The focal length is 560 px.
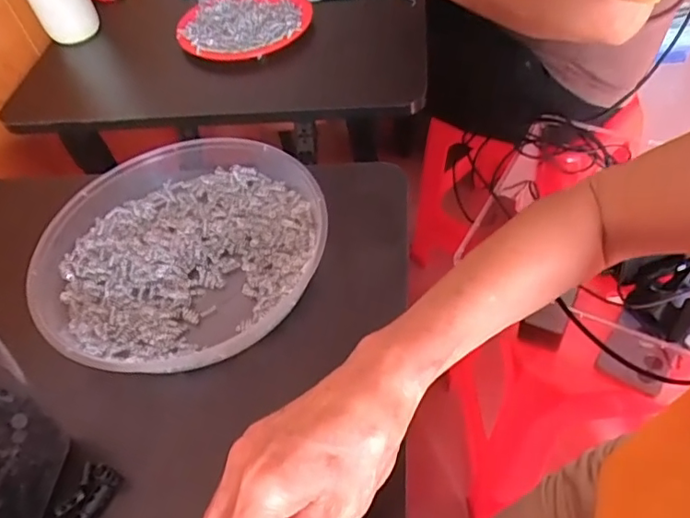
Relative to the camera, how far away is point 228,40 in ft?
2.236

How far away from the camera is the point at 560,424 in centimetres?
69.8

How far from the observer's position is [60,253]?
0.479 metres

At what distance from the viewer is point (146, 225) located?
0.512m

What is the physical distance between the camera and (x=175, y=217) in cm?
50.7

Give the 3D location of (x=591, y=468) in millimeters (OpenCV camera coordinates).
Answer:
(220, 187, 487)

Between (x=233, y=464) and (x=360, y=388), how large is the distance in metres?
0.067

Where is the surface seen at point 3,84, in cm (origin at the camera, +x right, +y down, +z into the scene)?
(-41.5, -21.2, 70.1)

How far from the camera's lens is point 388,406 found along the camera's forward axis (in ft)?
0.863

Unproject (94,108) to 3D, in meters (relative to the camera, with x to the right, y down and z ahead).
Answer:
(-0.343, -0.207, 0.784)

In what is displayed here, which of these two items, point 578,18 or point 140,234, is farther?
point 578,18

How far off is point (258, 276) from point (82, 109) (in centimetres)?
48.5

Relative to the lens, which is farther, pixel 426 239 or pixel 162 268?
pixel 426 239

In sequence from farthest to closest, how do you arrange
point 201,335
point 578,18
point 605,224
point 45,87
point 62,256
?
point 45,87
point 578,18
point 62,256
point 201,335
point 605,224

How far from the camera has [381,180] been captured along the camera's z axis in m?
0.514

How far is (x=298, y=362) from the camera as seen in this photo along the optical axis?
425mm

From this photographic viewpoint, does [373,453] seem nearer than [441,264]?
Yes

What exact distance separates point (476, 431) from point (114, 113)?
2.392ft

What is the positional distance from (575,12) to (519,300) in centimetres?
48.0

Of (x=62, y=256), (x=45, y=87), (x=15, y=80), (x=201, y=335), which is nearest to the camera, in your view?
(x=201, y=335)

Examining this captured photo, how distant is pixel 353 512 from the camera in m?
0.261

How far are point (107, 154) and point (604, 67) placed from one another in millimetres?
696

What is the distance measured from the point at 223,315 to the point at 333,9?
47.7cm
